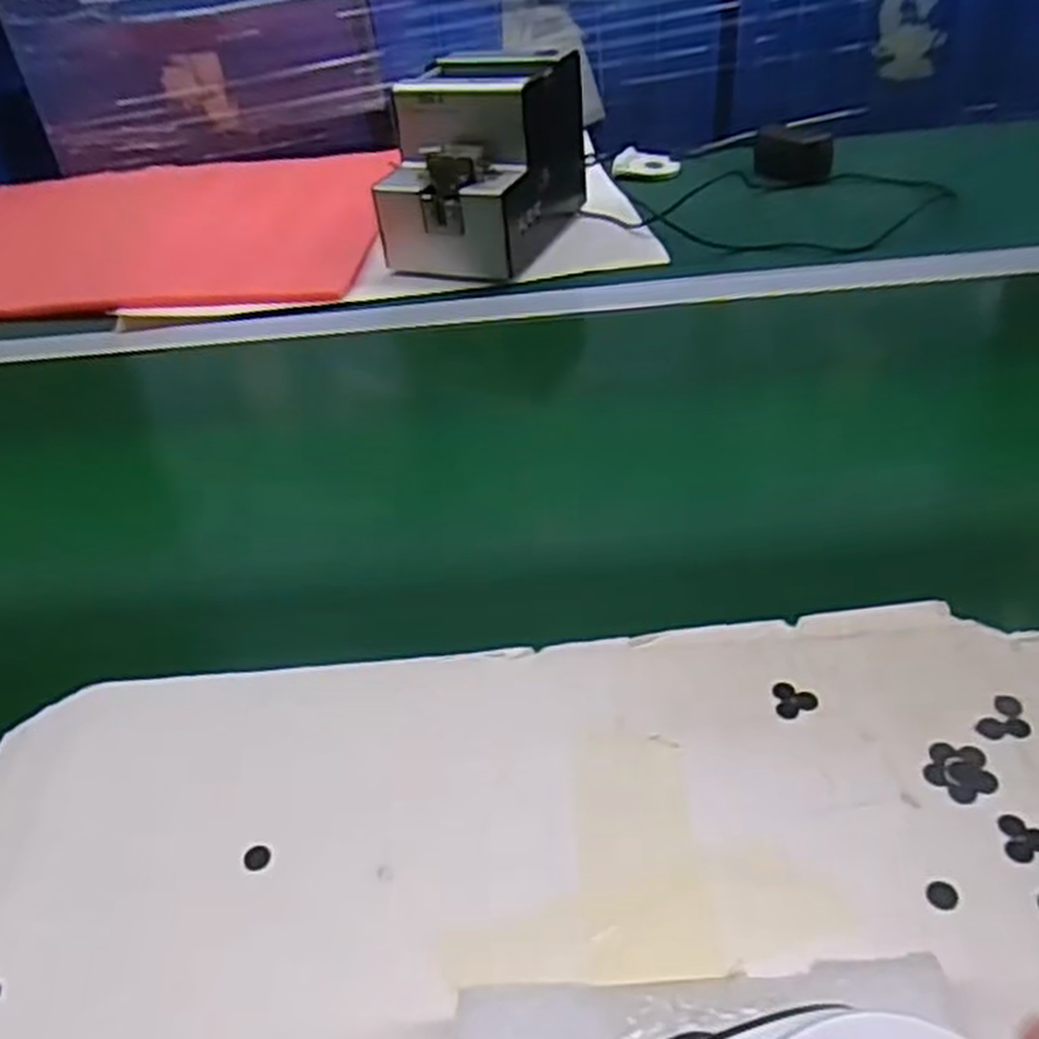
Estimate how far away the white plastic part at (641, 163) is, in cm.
97.4
